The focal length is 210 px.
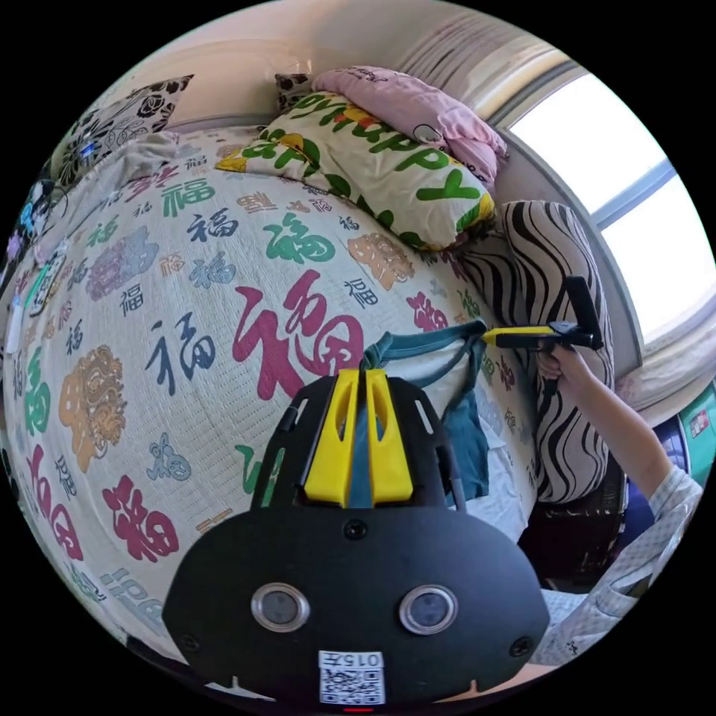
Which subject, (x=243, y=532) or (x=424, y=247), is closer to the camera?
(x=243, y=532)

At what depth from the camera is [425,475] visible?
0.065m

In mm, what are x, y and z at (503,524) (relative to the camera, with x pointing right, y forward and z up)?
(341, 349, -386)

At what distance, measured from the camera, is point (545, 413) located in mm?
479

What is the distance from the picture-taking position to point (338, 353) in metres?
0.301

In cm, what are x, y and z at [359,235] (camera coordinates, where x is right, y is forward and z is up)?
(-0.8, 43.6, 30.5)

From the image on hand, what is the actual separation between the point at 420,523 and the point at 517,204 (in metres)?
0.757

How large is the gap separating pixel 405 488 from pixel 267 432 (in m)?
0.208

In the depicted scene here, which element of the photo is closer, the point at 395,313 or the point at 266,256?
the point at 266,256

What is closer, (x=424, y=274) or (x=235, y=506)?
(x=235, y=506)

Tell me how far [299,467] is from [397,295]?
404 mm

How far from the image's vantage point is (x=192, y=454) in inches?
6.82

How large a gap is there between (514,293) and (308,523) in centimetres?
78.1

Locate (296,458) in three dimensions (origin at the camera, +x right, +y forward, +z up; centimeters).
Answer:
(-2.4, 7.0, -3.4)

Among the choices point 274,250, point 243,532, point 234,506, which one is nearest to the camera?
point 243,532

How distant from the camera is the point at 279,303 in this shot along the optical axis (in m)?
0.284

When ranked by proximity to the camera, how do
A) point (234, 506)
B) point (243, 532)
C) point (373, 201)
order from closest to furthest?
point (243, 532)
point (234, 506)
point (373, 201)

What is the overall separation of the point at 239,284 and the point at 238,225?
0.146m

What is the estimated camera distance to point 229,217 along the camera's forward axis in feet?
0.931

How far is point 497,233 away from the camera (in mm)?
552

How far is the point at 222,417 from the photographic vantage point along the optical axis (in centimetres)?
20.3

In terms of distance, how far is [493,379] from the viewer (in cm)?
50.6

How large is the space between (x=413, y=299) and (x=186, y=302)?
41.8 cm
